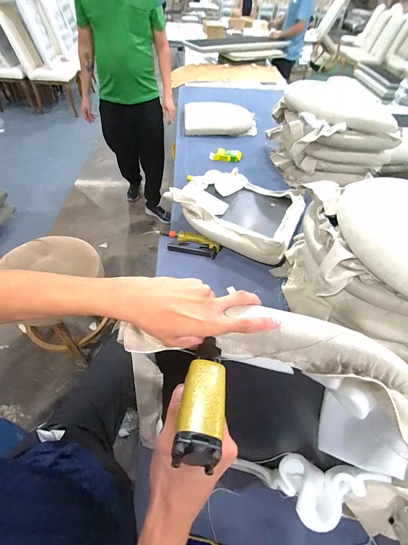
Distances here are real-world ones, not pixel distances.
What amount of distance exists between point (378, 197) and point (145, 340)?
72.2 cm

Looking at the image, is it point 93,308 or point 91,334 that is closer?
point 93,308

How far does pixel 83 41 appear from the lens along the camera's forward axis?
4.912ft

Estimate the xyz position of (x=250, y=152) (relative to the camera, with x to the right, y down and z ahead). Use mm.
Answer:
(281, -724, 1562)

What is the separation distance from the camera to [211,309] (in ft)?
1.01

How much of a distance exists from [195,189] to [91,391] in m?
0.82

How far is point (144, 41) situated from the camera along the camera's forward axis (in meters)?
1.44

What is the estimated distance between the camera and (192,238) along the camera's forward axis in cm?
101.3

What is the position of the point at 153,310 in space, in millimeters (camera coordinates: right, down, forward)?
(-56, 41, 284)

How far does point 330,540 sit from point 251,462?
0.21m

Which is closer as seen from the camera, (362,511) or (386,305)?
(362,511)

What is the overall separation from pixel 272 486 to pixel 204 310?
445mm

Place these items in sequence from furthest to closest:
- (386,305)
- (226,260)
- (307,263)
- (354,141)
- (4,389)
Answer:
(4,389), (354,141), (226,260), (307,263), (386,305)

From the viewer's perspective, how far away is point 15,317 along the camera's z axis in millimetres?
294

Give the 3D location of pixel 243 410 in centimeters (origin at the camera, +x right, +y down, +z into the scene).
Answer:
(8.4, 29.6, 55.6)

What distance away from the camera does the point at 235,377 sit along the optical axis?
0.58 metres

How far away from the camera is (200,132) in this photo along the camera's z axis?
5.318 feet

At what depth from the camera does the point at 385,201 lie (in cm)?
69.5

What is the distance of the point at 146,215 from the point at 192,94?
3.526 ft

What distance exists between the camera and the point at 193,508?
0.847ft

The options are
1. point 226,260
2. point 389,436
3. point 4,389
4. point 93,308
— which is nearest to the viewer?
point 93,308

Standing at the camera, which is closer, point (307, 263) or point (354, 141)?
point (307, 263)

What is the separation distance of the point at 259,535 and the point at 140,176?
8.060ft
